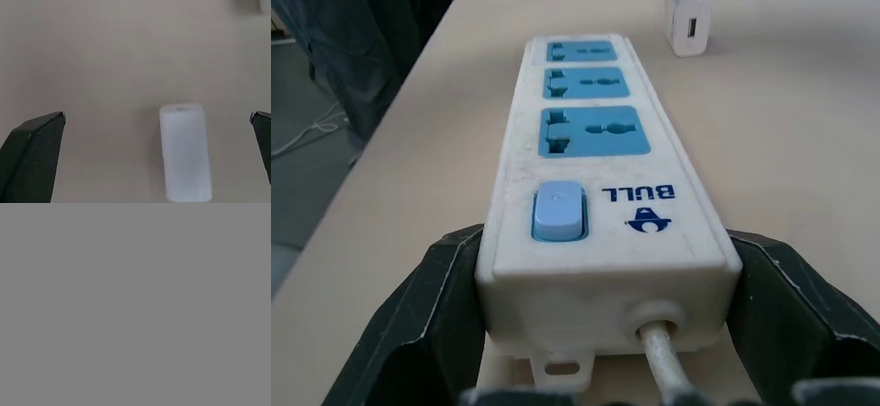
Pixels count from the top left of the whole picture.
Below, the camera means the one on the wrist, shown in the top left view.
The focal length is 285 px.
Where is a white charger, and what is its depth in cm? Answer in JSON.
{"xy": [186, 153], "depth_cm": 14.5}
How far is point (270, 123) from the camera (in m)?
0.091
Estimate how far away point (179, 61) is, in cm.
15.8
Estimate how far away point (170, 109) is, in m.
0.152
